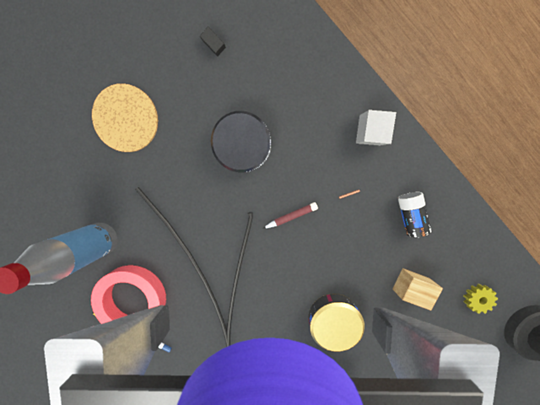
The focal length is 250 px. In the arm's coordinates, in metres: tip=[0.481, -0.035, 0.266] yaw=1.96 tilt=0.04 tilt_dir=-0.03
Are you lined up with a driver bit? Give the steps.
Driver bit: pixel (348, 194)
Spot straight below the gripper: (274, 212)
Gap right in the picture ≈ 0.117 m
Gap up in the picture ≈ 0.031 m
Picture right, in the arm's axes = (cos(yaw), sin(yaw)) = (cos(1.96), sin(1.96)) = (-0.379, 0.925)
Picture up, in the arm's axes = (-sin(yaw), cos(yaw)) = (-0.925, -0.379)
Move = gap right × picture right + gap up × picture up = 0.117 × (-0.379, 0.925) + 0.031 × (-0.925, -0.379) = (-0.073, 0.096) m
Target = tip + move = (0.481, -0.035) + (-0.073, 0.096) = (0.408, 0.061) m
Distance to move = √((-0.073)² + 0.096²) = 0.121 m
Lined up (within 0.02 m)? 0.121 ≥ 0.02, so no
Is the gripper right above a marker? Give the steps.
Marker: pixel (292, 215)
Spot straight below the gripper: (274, 212)
Gap right in the picture ≈ 0.029 m
Gap up in the picture ≈ -0.002 m
Picture right, in the arm's axes = (cos(yaw), sin(yaw)) = (cos(1.96), sin(1.96)) = (-0.379, 0.925)
Picture up, in the arm's axes = (-sin(yaw), cos(yaw)) = (-0.925, -0.379)
Move = gap right × picture right + gap up × picture up = 0.029 × (-0.379, 0.925) + (-0.002) × (-0.925, -0.379) = (-0.009, 0.028) m
Target = tip + move = (0.481, -0.035) + (-0.009, 0.028) = (0.472, -0.007) m
Distance to move = √((-0.009)² + 0.028²) = 0.029 m
Lined up (within 0.02 m)? 0.029 ≥ 0.02, so no
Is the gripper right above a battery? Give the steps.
Battery: pixel (414, 214)
Spot straight below the gripper: (274, 212)
Gap right in the picture ≈ 0.205 m
Gap up in the picture ≈ 0.006 m
Picture right, in the arm's axes = (cos(yaw), sin(yaw)) = (cos(1.96), sin(1.96)) = (-0.379, 0.925)
Picture up, in the arm's axes = (-sin(yaw), cos(yaw)) = (-0.925, -0.379)
Move = gap right × picture right + gap up × picture up = 0.205 × (-0.379, 0.925) + 0.006 × (-0.925, -0.379) = (-0.083, 0.187) m
Target = tip + move = (0.481, -0.035) + (-0.083, 0.187) = (0.398, 0.152) m
Distance to move = √((-0.083)² + 0.187²) = 0.205 m
Lined up (within 0.02 m)? 0.205 ≥ 0.02, so no
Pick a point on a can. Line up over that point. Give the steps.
Can: pixel (240, 141)
Spot straight below the gripper: (274, 212)
Gap right in the picture ≈ -0.047 m
Gap up in the picture ≈ 0.107 m
Picture right, in the arm's axes = (cos(yaw), sin(yaw)) = (cos(1.96), sin(1.96)) = (-0.379, 0.925)
Picture up, in the arm's axes = (-sin(yaw), cos(yaw)) = (-0.925, -0.379)
Move = gap right × picture right + gap up × picture up = -0.047 × (-0.379, 0.925) + 0.107 × (-0.925, -0.379) = (-0.081, -0.084) m
Target = tip + move = (0.481, -0.035) + (-0.081, -0.084) = (0.400, -0.119) m
Distance to move = √((-0.081)² + (-0.084)²) = 0.117 m
Lined up to begin with (within 0.02 m)? 0.117 ≥ 0.02, so no
